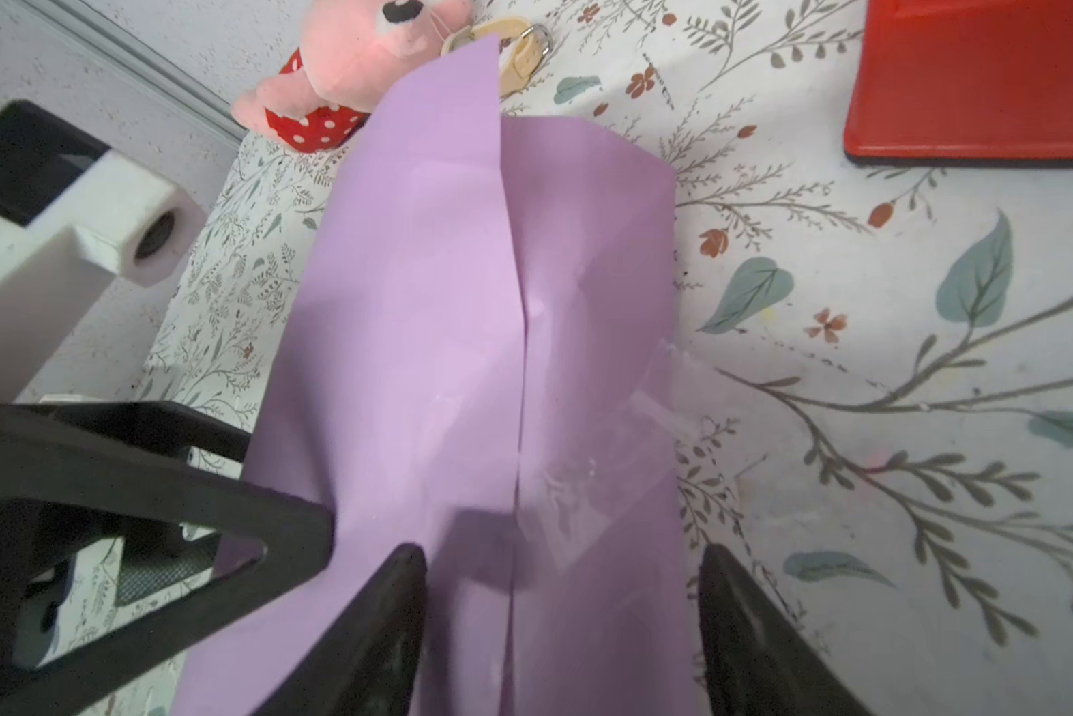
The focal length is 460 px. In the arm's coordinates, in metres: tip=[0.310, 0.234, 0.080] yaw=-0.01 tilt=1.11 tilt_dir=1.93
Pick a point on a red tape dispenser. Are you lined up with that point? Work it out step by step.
Red tape dispenser: pixel (1003, 39)
Going straight down, the gripper lands at: (558, 570)
Gap right in the picture ≈ 0.109 m
Gap up in the picture ≈ 0.096 m
Picture right, in the arm's axes = (cos(yaw), sin(yaw)) = (cos(-0.01), sin(-0.01)) = (1.000, -0.010)
Picture up, in the arm's axes = (-sin(yaw), cos(yaw)) = (0.010, 1.000)
Move = gap right × picture right + gap up × picture up = 0.109 × (1.000, -0.010) + 0.096 × (0.010, 1.000) = (0.110, 0.095) m
Target = tip + move = (0.310, 0.234) + (0.110, 0.095) = (0.420, 0.329) m
Distance to move = √(0.110² + 0.095²) = 0.145 m
Lined up (within 0.02 m)? 0.145 ≥ 0.02, so no
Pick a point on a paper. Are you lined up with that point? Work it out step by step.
Paper: pixel (442, 336)
Going straight down, the gripper lands at: (558, 570)
Gap right in the picture ≈ -0.020 m
Gap up in the picture ≈ 0.048 m
Picture right, in the arm's axes = (cos(yaw), sin(yaw)) = (cos(-0.01), sin(-0.01)) = (1.000, -0.010)
Picture up, in the arm's axes = (-sin(yaw), cos(yaw)) = (0.010, 1.000)
Move = gap right × picture right + gap up × picture up = -0.020 × (1.000, -0.010) + 0.048 × (0.010, 1.000) = (-0.020, 0.048) m
Target = tip + move = (0.310, 0.234) + (-0.020, 0.048) = (0.290, 0.282) m
Distance to move = √((-0.020)² + 0.048²) = 0.052 m
Lined up (within 0.02 m)? 0.052 ≥ 0.02, so no
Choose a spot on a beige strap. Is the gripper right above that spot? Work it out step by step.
Beige strap: pixel (520, 49)
Going straight down, the gripper lands at: (558, 570)
Gap right in the picture ≈ -0.052 m
Gap up in the picture ≈ 0.260 m
Picture right, in the arm's axes = (cos(yaw), sin(yaw)) = (cos(-0.01), sin(-0.01)) = (1.000, -0.010)
Picture up, in the arm's axes = (-sin(yaw), cos(yaw)) = (0.010, 1.000)
Move = gap right × picture right + gap up × picture up = -0.052 × (1.000, -0.010) + 0.260 × (0.010, 1.000) = (-0.049, 0.261) m
Target = tip + move = (0.310, 0.234) + (-0.049, 0.261) = (0.261, 0.495) m
Distance to move = √((-0.049)² + 0.261²) = 0.266 m
Lined up (within 0.02 m)? 0.266 ≥ 0.02, so no
